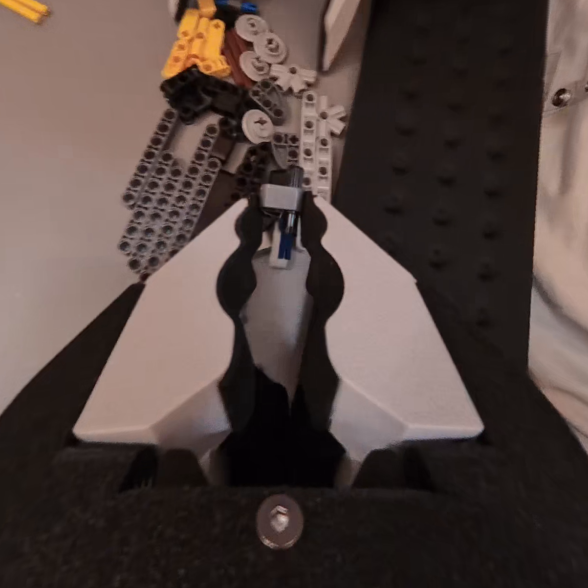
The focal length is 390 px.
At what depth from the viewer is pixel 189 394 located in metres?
0.07

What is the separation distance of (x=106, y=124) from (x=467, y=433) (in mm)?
207

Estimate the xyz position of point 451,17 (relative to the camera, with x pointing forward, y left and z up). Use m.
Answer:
(0.199, -0.086, 0.152)

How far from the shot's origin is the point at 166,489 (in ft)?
0.18

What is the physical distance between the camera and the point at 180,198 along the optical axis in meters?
0.19

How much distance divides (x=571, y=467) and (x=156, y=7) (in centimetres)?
26.2

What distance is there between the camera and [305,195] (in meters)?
0.13

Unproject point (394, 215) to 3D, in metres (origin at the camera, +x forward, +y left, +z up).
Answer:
(0.182, -0.046, 0.038)

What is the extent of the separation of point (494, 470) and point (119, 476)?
0.06m

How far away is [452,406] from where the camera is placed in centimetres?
7.1

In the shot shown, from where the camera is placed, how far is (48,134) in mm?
187

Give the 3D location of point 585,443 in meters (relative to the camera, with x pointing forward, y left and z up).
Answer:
(0.276, -0.190, -0.094)

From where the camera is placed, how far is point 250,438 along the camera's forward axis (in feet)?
0.59

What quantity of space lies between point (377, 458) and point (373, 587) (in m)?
0.02

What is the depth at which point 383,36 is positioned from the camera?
0.656ft

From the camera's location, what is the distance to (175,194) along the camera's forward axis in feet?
0.61
